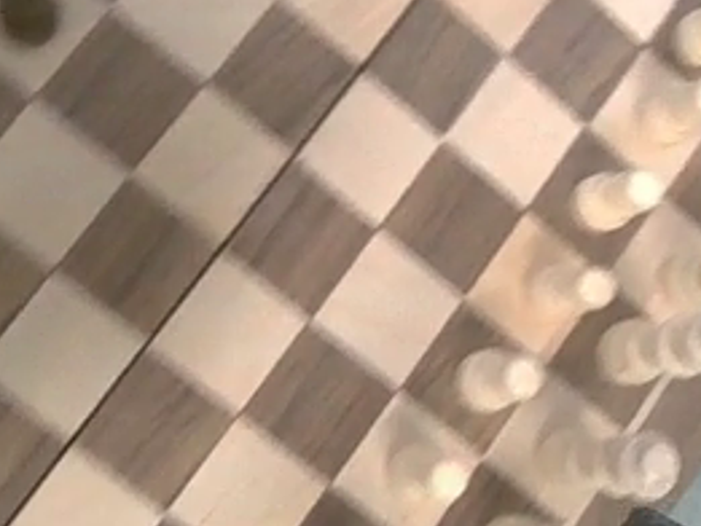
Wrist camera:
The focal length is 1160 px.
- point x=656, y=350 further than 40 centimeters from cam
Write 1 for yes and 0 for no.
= 0
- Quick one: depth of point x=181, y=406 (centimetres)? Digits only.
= 28.6
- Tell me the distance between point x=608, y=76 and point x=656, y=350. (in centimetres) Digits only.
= 8.1
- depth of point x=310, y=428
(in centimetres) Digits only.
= 29.5
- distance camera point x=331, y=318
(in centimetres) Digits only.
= 30.1
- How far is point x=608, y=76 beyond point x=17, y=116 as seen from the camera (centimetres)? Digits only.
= 4.8
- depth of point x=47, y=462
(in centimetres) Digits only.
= 27.5
